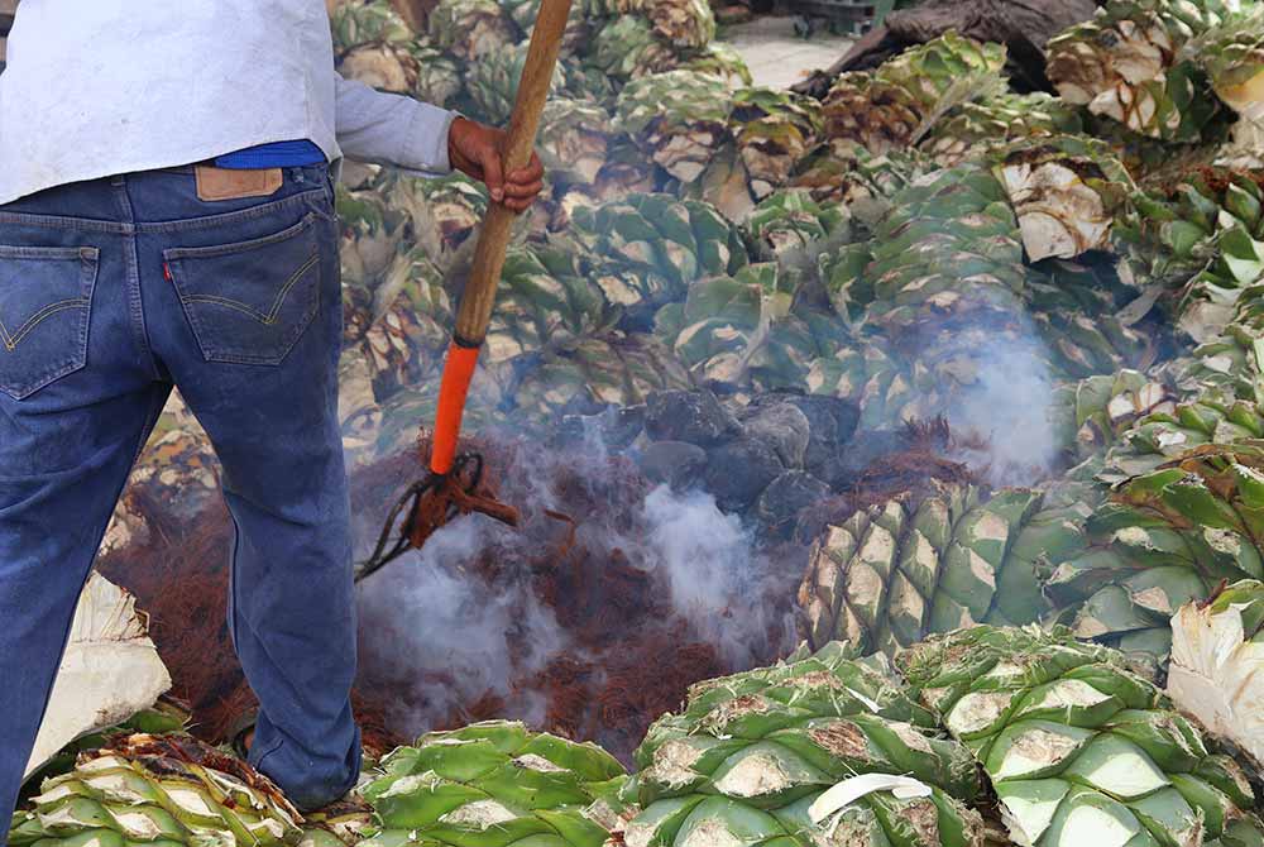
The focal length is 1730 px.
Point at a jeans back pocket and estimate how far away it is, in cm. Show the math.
Pixel: (250, 293)
Endpoints: (188, 319), (320, 264)
Size in the image = sqrt((320 - 188)**2 + (319 - 264)**2) = 143 px
Real size ~ 17.0 cm
Depth = focal length * real size / size in the image = 1730 * 17.0 / 143 = 205.7 cm
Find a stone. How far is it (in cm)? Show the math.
Pixel: (820, 425)
Endpoints: (762, 395), (843, 445)
Size in the image = sqrt((843 - 762)**2 + (445 - 395)**2) = 95 px
Real size ~ 15.7 cm
Depth = focal length * real size / size in the image = 1730 * 15.7 / 95 = 285.9 cm
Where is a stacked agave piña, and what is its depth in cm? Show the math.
Pixel: (935, 565)
Endpoints: (799, 603), (1082, 517)
Size in the image = sqrt((1082 - 799)**2 + (603 - 517)**2) = 296 px
Real size ~ 41.9 cm
Depth = focal length * real size / size in the image = 1730 * 41.9 / 296 = 244.9 cm
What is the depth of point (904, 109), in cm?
334.8
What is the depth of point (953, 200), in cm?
303.3
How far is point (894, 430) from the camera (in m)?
2.816
